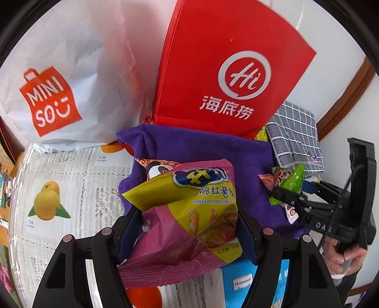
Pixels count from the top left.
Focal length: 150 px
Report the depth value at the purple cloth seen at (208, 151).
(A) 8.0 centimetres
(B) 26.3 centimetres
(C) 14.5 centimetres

B

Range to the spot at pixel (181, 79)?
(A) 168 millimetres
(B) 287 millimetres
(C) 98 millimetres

A

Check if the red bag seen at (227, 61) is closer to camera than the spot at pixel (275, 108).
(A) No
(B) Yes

B

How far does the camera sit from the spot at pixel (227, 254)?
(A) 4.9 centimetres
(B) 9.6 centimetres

B

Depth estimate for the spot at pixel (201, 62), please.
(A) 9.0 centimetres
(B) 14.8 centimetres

B

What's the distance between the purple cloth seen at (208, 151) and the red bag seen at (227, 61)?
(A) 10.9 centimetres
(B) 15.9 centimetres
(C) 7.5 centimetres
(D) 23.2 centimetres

B

